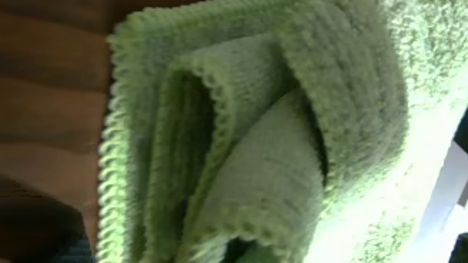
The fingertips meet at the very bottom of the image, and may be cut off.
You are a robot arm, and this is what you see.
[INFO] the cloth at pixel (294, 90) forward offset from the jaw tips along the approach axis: 0.016 m
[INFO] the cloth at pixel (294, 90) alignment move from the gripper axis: 0.007 m to the right / 0.030 m up
